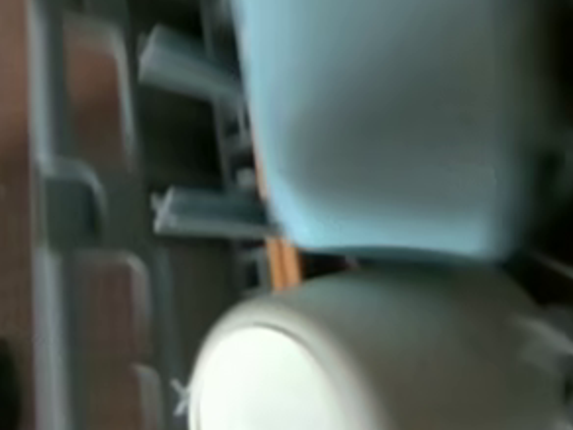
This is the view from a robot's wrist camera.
Query: Range to the surface at (185, 69)? Use a full sentence.
Result: The distance between the lens and the surface at (185, 69) is 21.6 cm.
Query: Hey, which is nearer the camera, the surface at (95, 152) or the surface at (232, 381)? Use a full sentence.
Result: Looking at the surface at (95, 152) and the surface at (232, 381), what sits nearer the lens is the surface at (232, 381).
Query: In three-dimensional space, how far apart are the surface at (468, 258) and the surface at (232, 381)? Use a full sentence.
Result: In the real scene, the surface at (468, 258) and the surface at (232, 381) are separated by 6.0 cm, point to point.
Query: What's farther from the viewpoint: the surface at (468, 258) or the surface at (40, 112)? Use a full sentence.
Result: Out of the surface at (468, 258) and the surface at (40, 112), the one further from the camera is the surface at (40, 112).
Query: Which object lies further away from the lens, the surface at (522, 324) or the surface at (201, 65)? Use a full sentence.
Result: Measured from the camera, the farther of the surface at (522, 324) and the surface at (201, 65) is the surface at (201, 65).
